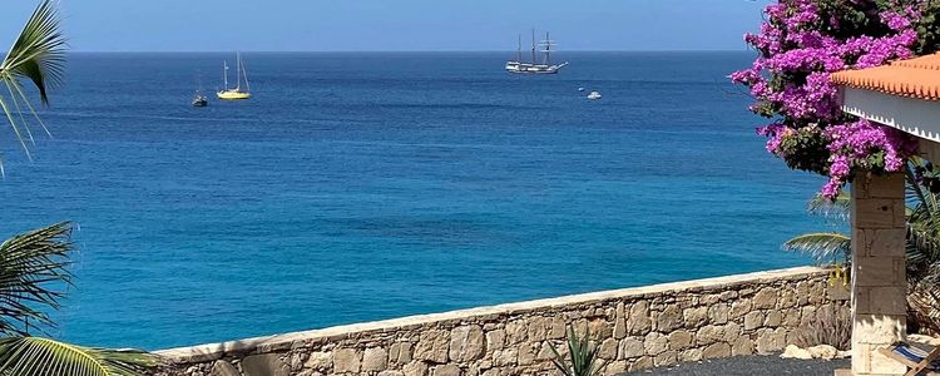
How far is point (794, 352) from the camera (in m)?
11.95
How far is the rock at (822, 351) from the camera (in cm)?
1186.7
